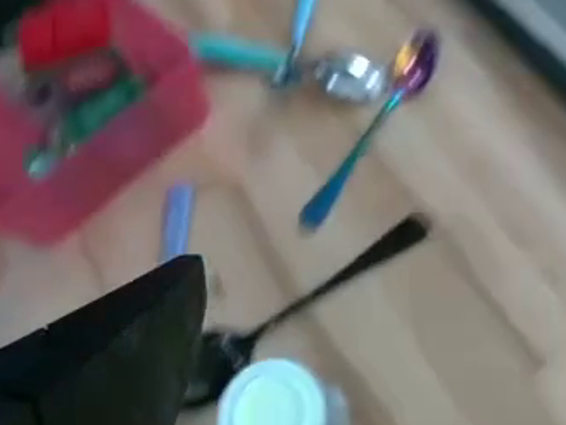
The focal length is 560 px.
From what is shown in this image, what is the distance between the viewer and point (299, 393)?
239 millimetres

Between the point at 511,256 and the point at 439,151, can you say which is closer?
the point at 511,256

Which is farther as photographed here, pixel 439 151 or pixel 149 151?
pixel 149 151

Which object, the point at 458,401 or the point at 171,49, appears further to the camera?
the point at 171,49

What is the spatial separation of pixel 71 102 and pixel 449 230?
0.953 ft

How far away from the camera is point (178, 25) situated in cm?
50.6

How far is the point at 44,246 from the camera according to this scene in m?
0.43

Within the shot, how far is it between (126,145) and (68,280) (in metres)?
0.10

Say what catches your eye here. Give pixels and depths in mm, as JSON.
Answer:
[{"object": "white bottle", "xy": [271, 412], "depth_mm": 237}]

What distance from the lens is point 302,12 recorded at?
468mm

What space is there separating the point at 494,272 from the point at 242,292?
0.537ft

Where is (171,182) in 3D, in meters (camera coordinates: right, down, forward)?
(-0.081, -0.023, 0.432)

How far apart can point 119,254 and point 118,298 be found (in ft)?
1.10

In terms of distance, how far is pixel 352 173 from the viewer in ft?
1.31

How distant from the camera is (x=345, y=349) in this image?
34.7cm

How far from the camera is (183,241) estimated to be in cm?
40.3

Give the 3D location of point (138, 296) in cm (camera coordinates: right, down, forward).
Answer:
(-2.2, 1.3, 9.0)

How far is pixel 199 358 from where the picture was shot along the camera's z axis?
0.35 m
